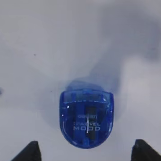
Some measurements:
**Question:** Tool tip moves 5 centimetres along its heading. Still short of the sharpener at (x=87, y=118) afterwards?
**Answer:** Nope.

